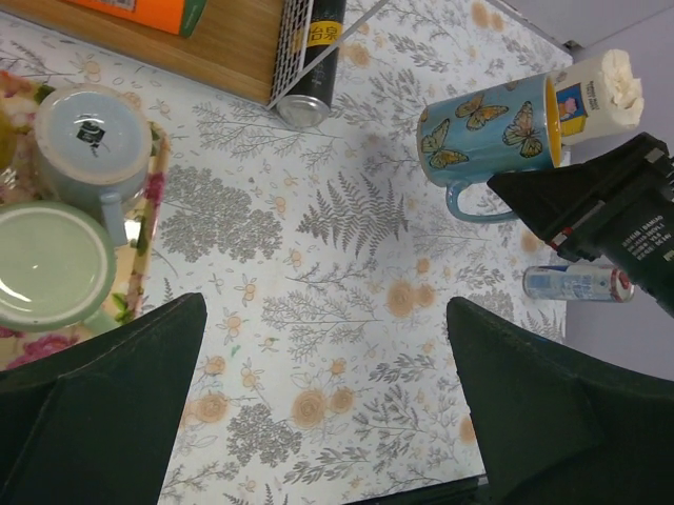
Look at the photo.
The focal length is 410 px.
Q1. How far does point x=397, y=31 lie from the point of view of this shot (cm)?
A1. approx. 53.0 cm

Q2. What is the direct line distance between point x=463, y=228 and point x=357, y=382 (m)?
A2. approx. 0.262 m

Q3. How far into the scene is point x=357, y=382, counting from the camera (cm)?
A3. approx. 47.5 cm

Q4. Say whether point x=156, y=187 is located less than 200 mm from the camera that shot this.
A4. no

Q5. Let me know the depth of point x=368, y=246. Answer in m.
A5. approx. 0.491 m

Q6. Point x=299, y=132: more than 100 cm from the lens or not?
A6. no

